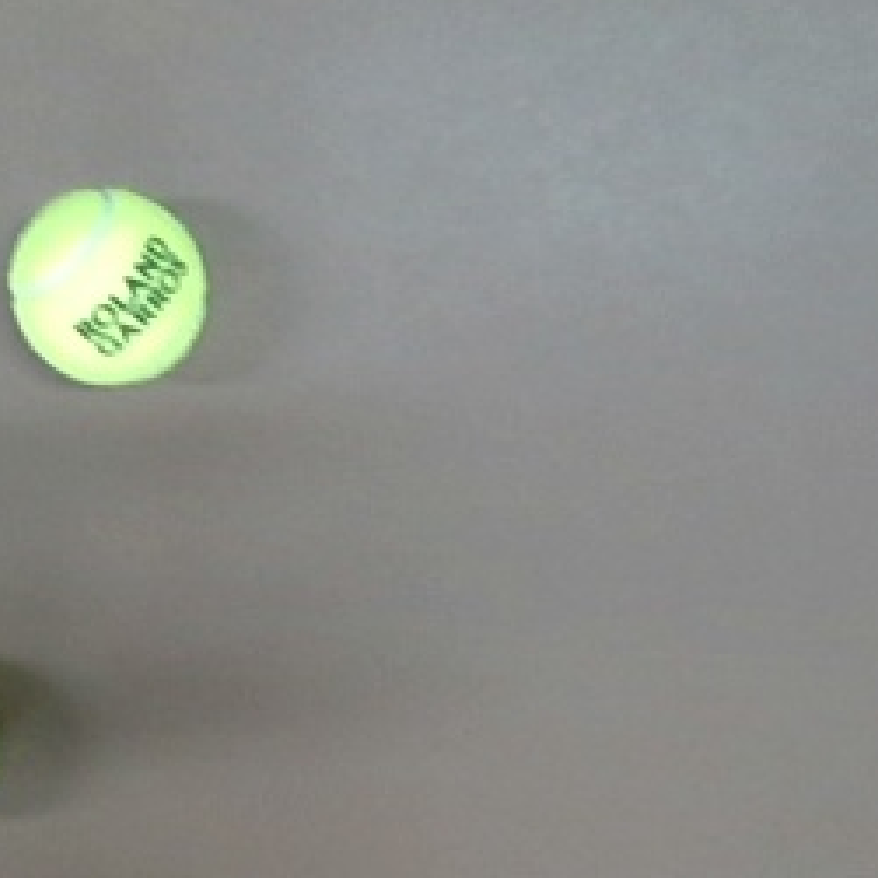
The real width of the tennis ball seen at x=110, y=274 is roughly 6.5 cm.
